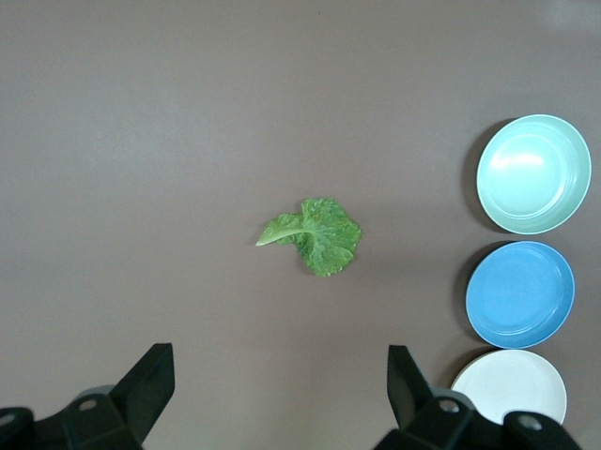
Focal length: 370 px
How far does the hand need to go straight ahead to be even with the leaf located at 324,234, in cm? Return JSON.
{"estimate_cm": 44.1}
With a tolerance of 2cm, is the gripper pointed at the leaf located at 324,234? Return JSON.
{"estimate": false}
